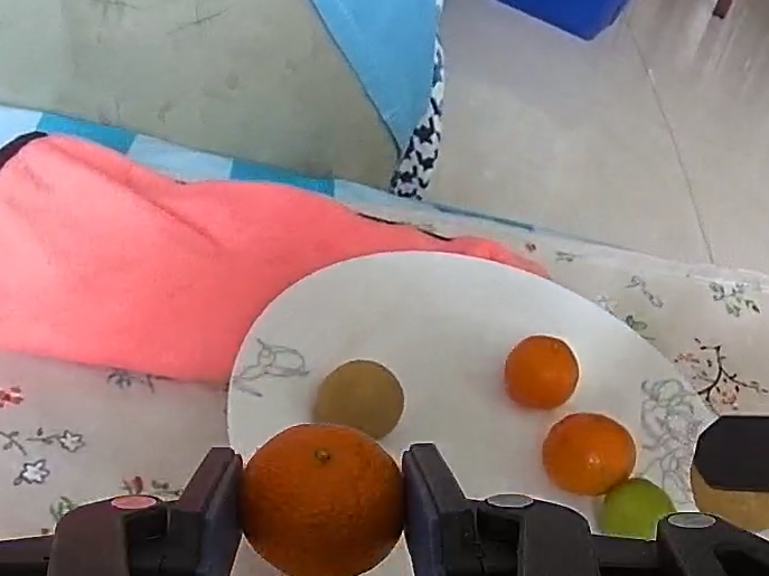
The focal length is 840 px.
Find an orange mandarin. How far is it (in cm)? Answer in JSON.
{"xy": [324, 506], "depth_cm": 12.9}
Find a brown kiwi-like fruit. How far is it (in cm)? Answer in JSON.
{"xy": [359, 399], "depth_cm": 28.7}
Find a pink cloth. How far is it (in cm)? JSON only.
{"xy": [128, 276], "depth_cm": 31.5}
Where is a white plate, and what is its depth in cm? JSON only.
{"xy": [441, 304], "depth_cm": 36.1}
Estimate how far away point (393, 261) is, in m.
0.366
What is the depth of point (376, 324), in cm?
34.1
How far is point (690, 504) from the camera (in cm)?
29.7
